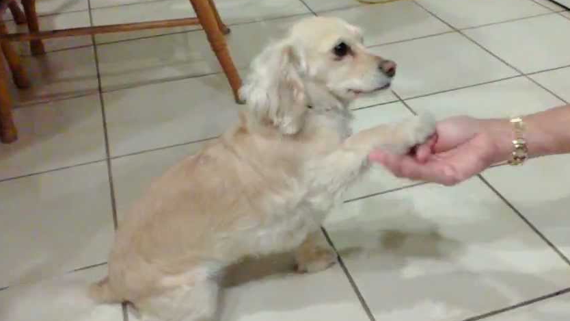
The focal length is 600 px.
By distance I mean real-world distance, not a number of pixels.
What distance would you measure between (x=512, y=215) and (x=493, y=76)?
64 centimetres

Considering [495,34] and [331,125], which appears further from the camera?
[495,34]

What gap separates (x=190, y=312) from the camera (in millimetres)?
1026

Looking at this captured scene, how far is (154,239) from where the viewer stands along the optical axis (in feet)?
3.32

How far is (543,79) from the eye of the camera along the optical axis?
169 cm

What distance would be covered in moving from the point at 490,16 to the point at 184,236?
1584 mm

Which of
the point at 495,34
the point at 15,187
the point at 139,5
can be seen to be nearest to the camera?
the point at 15,187

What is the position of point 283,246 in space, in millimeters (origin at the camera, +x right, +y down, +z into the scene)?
(-2, 149, 1068)

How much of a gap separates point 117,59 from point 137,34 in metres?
0.21

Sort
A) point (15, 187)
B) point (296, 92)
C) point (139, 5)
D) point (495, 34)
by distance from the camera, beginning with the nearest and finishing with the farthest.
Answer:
point (296, 92), point (15, 187), point (495, 34), point (139, 5)

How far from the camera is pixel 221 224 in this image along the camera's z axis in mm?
1009

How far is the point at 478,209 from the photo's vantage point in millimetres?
1264

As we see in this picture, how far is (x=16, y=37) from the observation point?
1741mm

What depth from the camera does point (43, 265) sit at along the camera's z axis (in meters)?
1.26

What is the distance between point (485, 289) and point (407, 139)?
13.1 inches

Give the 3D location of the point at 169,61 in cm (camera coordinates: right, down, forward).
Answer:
(-39, -34, 208)

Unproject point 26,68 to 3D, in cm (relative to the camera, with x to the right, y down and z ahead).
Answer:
(-87, -31, 209)

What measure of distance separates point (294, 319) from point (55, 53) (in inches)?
60.4

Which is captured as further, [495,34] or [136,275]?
[495,34]

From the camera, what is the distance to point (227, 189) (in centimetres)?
101

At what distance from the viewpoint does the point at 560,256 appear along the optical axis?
1.11 meters

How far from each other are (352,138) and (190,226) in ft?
0.99

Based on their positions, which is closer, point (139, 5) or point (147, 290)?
point (147, 290)
